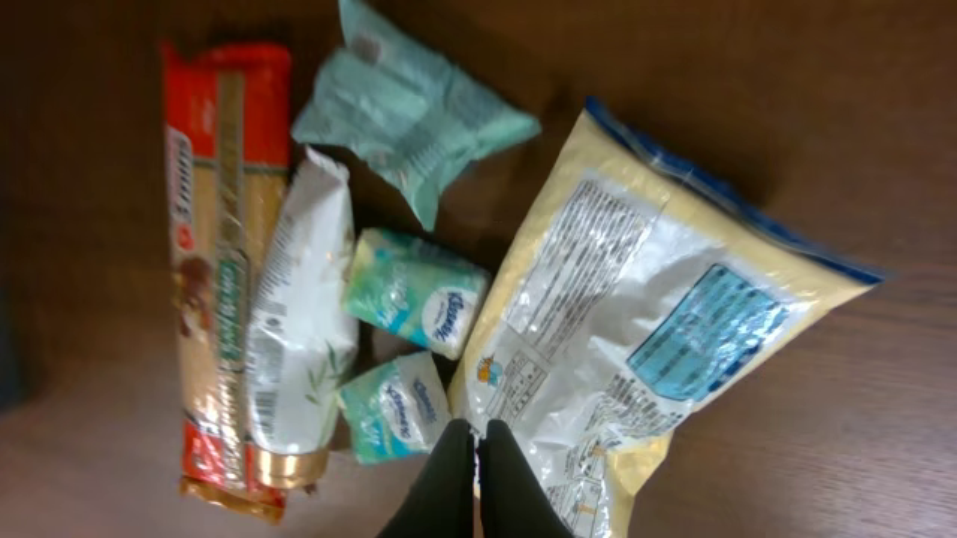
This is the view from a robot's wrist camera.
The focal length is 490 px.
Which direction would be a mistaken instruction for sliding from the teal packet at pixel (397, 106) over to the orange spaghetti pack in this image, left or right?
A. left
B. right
B
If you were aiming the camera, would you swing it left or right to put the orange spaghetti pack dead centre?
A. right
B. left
B
